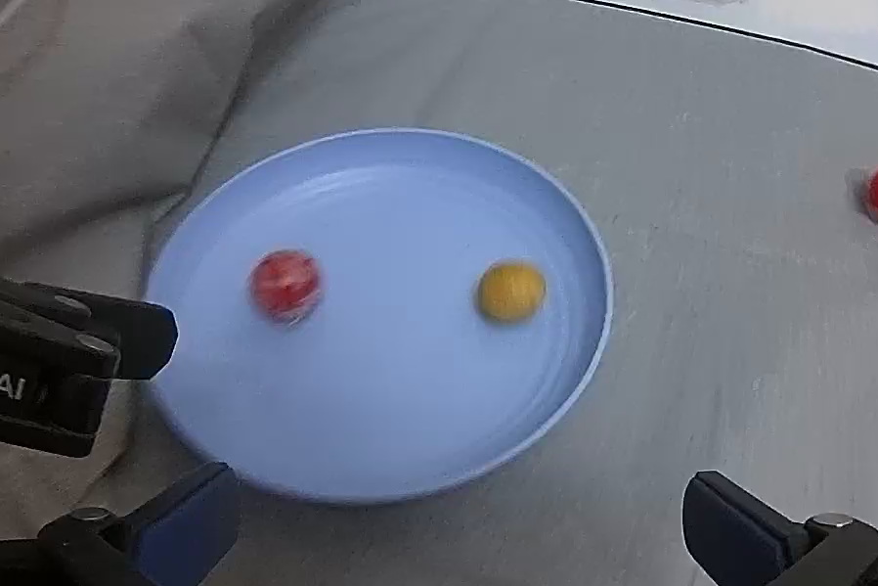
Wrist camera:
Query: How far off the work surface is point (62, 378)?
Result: 15.4cm
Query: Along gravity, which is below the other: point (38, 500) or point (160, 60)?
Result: point (38, 500)
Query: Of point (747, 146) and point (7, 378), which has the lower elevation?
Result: point (747, 146)
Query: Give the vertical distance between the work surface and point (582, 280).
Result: 1.7cm
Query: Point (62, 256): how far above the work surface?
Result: 4.0cm
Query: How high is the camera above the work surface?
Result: 25.6cm
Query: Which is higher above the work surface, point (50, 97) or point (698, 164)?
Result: point (50, 97)
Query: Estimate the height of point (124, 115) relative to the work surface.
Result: 7.7cm
